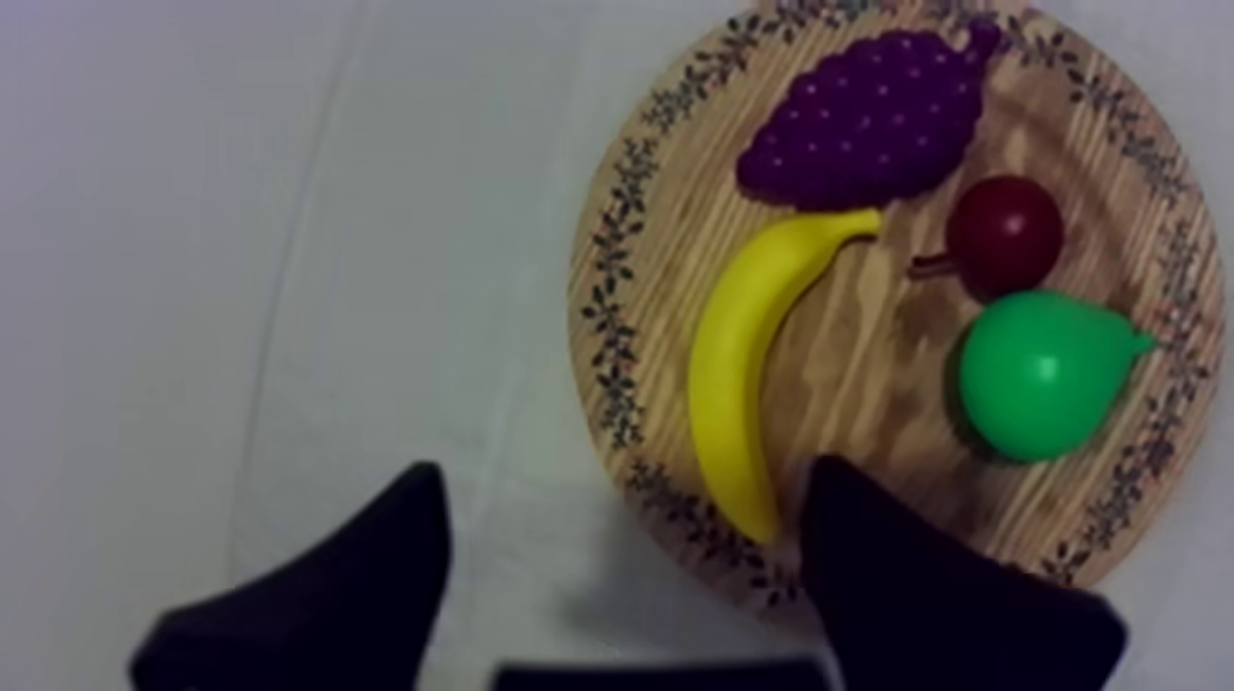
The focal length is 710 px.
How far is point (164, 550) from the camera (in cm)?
42.4
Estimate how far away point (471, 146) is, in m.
0.404
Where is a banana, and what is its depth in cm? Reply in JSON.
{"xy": [781, 261], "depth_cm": 30.7}
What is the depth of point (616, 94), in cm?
37.2
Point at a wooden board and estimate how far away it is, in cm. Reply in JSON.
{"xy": [1056, 517], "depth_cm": 27.7}
